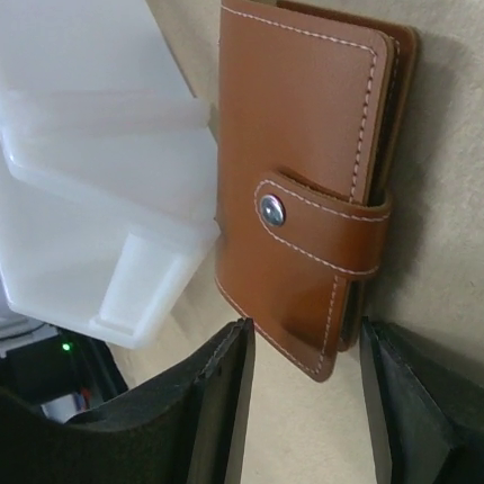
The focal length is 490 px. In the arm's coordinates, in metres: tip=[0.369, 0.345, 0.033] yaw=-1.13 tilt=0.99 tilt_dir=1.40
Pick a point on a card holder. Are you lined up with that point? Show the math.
Card holder: at (296, 149)
Going straight down, the gripper lands at: (309, 309)
Offset right in the image ≈ 0.000 m
Offset up in the image ≈ 0.049 m
Image right, in the arm's axes = (cos(yaw), sin(yaw)) = (cos(-1.13), sin(-1.13)) = (0.427, -0.904)
Image up, in the arm's axes = (-sin(yaw), cos(yaw)) = (0.904, 0.427)
Move = offset right × image right + offset up × image up = 0.000 × (0.427, -0.904) + 0.049 × (0.904, 0.427) = (0.044, 0.021) m
Target = tip + move = (0.369, 0.345) + (0.044, 0.021) = (0.413, 0.366) m
Distance to move = √(0.044² + 0.021²) = 0.049 m
Lined up (within 0.02 m)? 0.049 ≥ 0.02, so no
